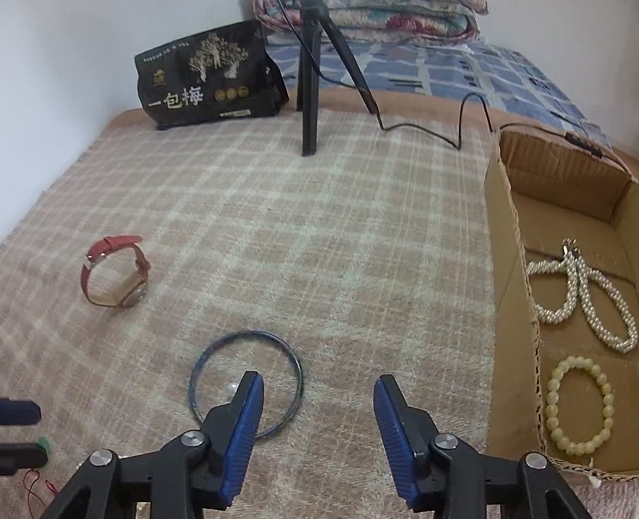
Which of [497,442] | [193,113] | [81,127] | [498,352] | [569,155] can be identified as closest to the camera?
[497,442]

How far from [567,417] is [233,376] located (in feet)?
0.668

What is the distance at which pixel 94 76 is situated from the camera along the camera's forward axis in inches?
17.78

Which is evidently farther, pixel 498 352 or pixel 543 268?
pixel 543 268

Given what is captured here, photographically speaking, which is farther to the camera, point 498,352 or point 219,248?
point 219,248

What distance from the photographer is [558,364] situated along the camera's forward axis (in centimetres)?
14.3

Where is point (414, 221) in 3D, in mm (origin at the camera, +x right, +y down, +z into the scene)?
(76, -32, 246)

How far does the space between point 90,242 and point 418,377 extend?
1.132ft

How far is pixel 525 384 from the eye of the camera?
10.3 centimetres

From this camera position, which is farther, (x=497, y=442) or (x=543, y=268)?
(x=543, y=268)

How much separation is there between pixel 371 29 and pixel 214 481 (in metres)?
1.143

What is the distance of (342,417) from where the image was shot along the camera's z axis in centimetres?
15.4

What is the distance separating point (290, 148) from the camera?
0.346 meters

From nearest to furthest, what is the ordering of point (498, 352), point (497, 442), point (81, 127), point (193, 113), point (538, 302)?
point (497, 442), point (498, 352), point (538, 302), point (193, 113), point (81, 127)

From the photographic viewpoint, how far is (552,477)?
50mm

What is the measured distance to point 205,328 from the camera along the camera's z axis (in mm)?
198

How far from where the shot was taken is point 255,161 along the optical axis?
33.5 cm

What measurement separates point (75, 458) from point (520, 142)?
436mm

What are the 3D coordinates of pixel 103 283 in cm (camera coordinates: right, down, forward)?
(-19.8, 1.6, 24.0)

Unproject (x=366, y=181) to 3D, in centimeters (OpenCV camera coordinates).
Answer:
(4.4, -7.3, 28.8)

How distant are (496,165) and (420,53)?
0.786m

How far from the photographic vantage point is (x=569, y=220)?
22.8 cm

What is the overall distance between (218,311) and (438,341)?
0.476ft
